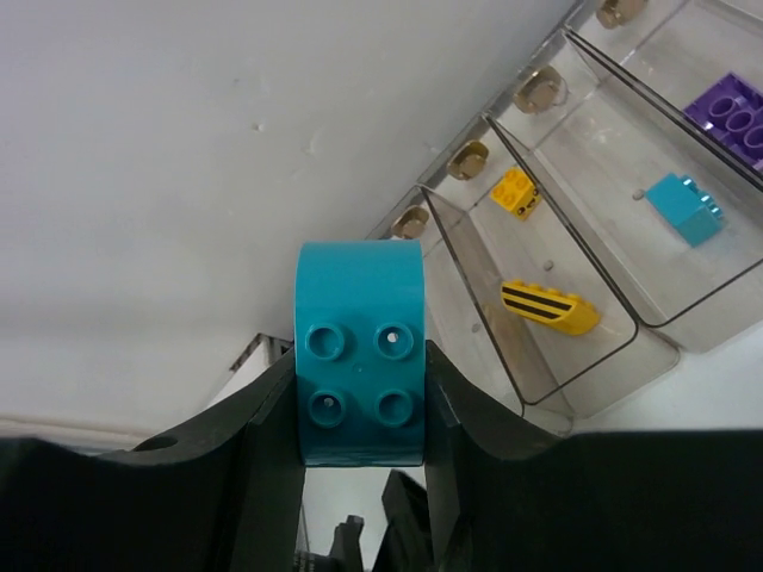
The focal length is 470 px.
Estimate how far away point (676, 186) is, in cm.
26.8
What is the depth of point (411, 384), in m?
0.117
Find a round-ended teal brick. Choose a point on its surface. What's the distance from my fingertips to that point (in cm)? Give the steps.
Where the fingertips would meet: at (367, 350), depth ≈ 14.9 cm
Round-ended teal brick: at (359, 292), depth ≈ 11.6 cm
Ahead = object depth − fingertip depth = 11.6 − 14.9 = -3.3 cm
Right of the fingertips ≈ -0.1 cm
Down from the fingertips ≈ -1.8 cm
Straight-line distance = √(ahead² + right² + down²) = √((-3.3)² + (-0.1)² + (-1.8)²) = 3.8 cm
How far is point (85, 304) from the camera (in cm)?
57.4
